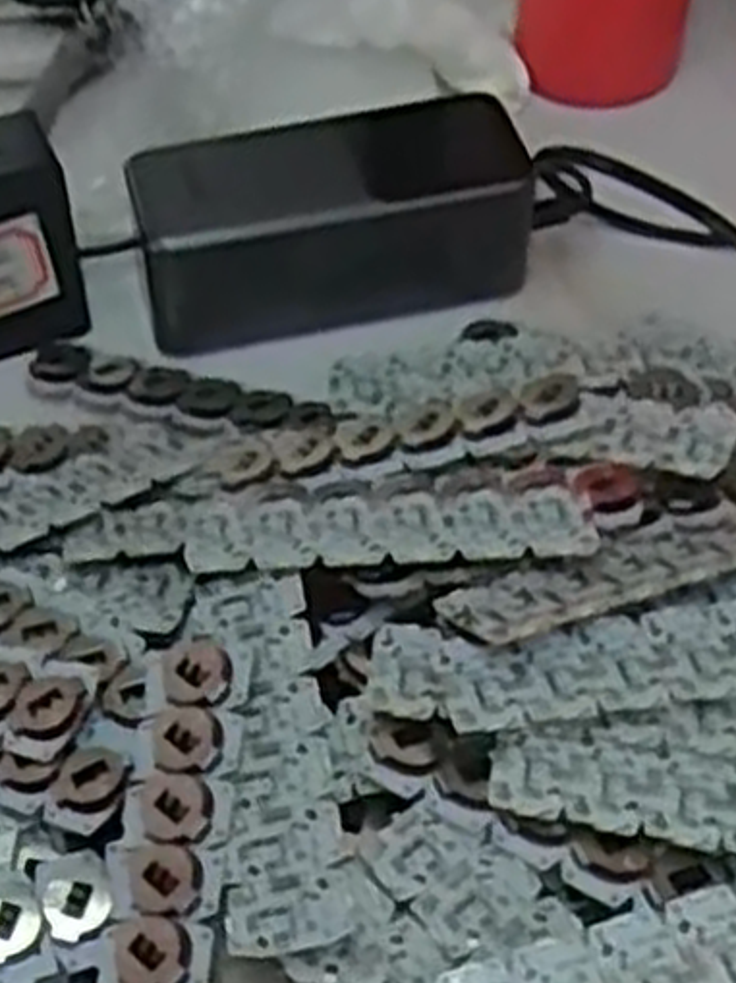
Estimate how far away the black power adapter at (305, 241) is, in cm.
50.4
